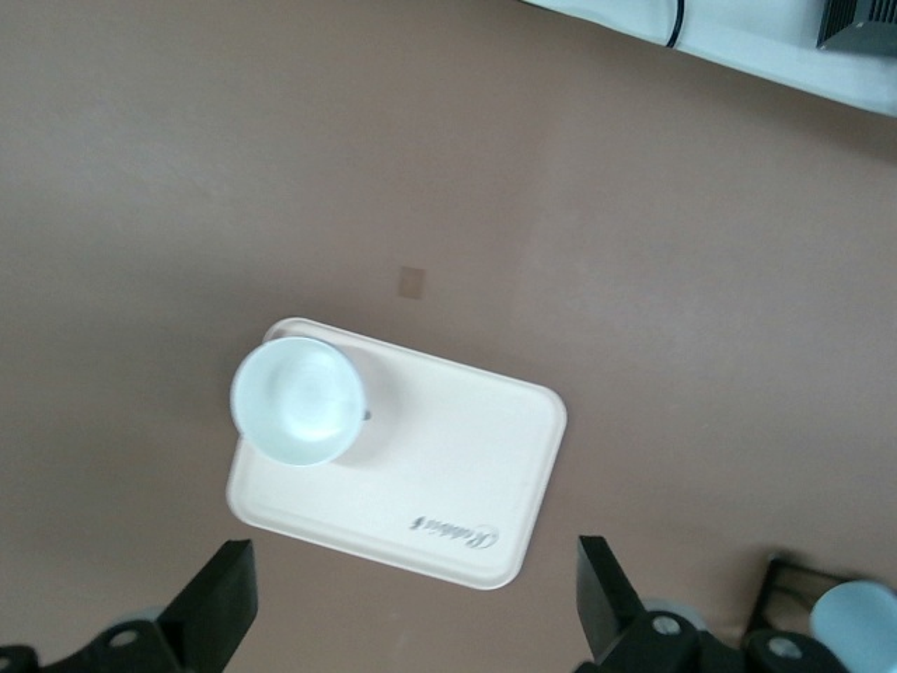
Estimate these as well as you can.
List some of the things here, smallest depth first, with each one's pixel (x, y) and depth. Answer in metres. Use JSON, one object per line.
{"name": "light blue cup", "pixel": [857, 620], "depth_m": 0.514}
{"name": "light blue cup", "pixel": [299, 400], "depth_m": 0.530}
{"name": "white plastic tray", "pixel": [447, 476], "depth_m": 0.554}

